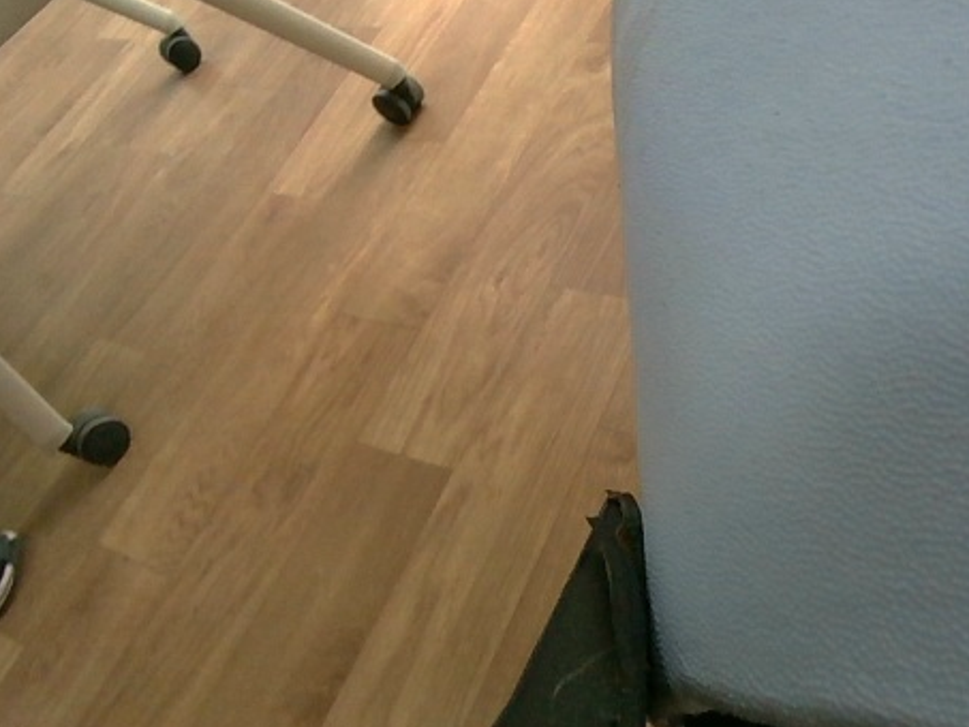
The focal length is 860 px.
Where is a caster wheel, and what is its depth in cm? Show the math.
Location: (99, 437)
Opposite edges: (88, 461), (109, 414)
Size in the image = sqrt((109 - 88)**2 + (461 - 414)**2) = 51 px
True size ~ 4.9 cm
Depth = focal length * true size / size in the image = 860 * 4.9 / 51 = 82.6 cm
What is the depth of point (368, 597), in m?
0.658
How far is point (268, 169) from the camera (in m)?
1.037
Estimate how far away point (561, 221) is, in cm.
80.7
